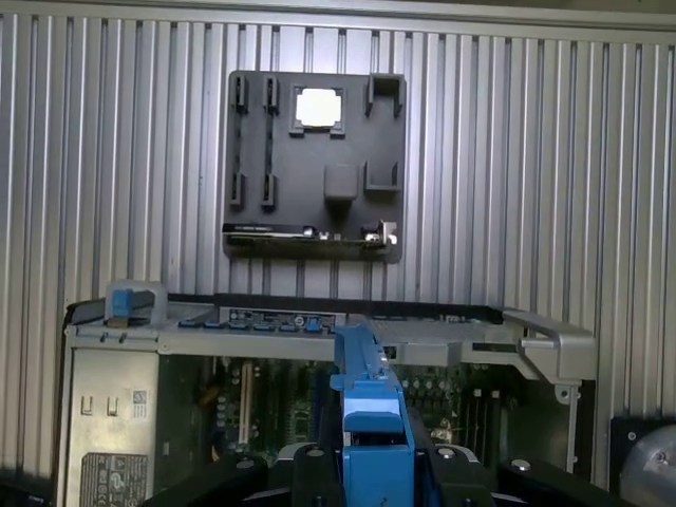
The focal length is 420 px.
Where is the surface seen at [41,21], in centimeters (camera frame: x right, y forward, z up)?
(-34.3, 47.8, 27.5)

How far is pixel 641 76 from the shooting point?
1.627 ft

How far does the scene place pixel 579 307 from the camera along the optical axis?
488mm

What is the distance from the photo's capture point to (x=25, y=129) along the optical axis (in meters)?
0.477

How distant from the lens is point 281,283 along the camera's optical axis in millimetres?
481

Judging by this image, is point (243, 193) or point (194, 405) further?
point (243, 193)

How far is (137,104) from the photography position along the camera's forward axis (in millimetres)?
482

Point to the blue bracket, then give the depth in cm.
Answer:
[369, 406], 12.6 cm

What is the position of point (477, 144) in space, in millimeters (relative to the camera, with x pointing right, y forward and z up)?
(165, 487, 134)

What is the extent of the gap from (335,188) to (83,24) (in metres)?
0.389

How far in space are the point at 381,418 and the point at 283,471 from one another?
0.032 m

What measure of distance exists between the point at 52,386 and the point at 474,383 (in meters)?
0.493

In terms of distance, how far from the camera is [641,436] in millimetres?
484

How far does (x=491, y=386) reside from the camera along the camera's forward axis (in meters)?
0.467

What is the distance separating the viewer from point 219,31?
1.577 ft

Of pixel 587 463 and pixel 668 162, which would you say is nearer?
pixel 587 463

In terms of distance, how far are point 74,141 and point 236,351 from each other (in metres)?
0.347

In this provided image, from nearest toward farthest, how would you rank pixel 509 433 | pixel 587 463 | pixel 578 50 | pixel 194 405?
pixel 587 463 → pixel 194 405 → pixel 509 433 → pixel 578 50
